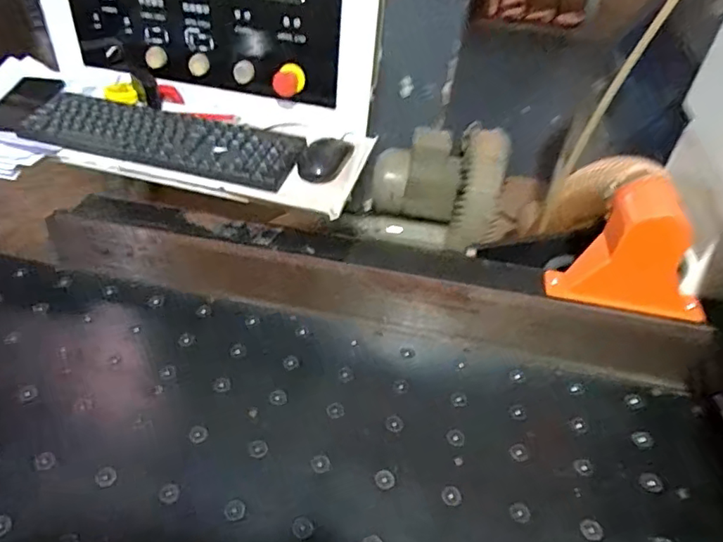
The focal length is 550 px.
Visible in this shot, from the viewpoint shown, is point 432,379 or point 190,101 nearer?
point 432,379

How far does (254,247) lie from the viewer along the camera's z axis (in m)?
0.756

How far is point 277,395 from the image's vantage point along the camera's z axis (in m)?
0.680

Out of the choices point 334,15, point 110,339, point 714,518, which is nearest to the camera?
point 714,518

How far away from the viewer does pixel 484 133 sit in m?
1.539

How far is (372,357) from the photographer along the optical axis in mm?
743

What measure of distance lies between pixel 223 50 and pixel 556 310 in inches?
25.10

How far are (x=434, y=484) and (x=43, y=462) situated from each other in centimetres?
43.0

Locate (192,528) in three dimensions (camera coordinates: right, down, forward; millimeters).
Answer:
(-172, 261, 552)

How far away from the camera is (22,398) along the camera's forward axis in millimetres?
642

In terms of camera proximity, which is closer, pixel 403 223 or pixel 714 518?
pixel 714 518

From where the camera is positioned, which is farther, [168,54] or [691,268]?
[168,54]

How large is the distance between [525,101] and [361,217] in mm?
1490

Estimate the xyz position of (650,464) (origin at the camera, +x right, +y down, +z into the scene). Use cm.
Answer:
(33.4, 22.4, 65.8)

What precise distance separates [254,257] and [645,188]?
50.1 cm

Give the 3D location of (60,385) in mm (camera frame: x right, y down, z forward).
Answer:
(-370, 141, 663)

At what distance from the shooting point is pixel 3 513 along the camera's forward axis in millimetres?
551

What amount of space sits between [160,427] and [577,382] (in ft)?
1.746

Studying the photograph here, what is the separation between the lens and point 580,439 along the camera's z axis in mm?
679

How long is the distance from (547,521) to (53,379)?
59.7 centimetres

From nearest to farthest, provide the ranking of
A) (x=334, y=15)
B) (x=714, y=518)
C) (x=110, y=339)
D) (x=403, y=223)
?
1. (x=714, y=518)
2. (x=110, y=339)
3. (x=334, y=15)
4. (x=403, y=223)

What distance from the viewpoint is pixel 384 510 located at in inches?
23.15

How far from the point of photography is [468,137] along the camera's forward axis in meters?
1.548
